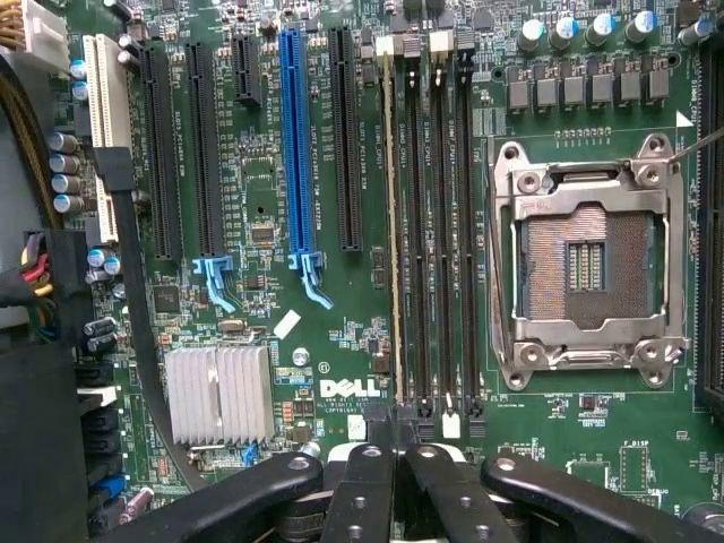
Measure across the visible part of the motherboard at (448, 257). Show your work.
Actual span ≈ 25.9 cm
Opposite edges: (89, 257), (708, 257)
Span in pixels = 708 - 89 = 619 px
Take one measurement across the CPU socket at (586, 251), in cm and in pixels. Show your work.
Actual span ≈ 8.2 cm
Opposite edges: (583, 162), (592, 368)
Span in pixels = sqrt((592 - 583)^2 + (368 - 162)^2) = 206 px
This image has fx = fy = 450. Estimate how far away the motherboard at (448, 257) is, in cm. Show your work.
Depth = focal length * actual span / span in pixels = 450 * 25.9 / 619 = 18.8 cm
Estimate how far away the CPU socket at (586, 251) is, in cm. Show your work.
Depth = focal length * actual span / span in pixels = 450 * 8.2 / 206 = 17.9 cm
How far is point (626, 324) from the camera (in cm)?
17.7
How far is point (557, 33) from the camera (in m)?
0.169
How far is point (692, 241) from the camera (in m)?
0.176
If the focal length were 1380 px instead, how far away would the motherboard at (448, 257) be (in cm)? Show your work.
Depth = focal length * actual span / span in pixels = 1380 * 25.9 / 619 = 57.7 cm
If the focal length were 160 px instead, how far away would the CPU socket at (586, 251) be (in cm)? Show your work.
Depth = focal length * actual span / span in pixels = 160 * 8.2 / 206 = 6.4 cm
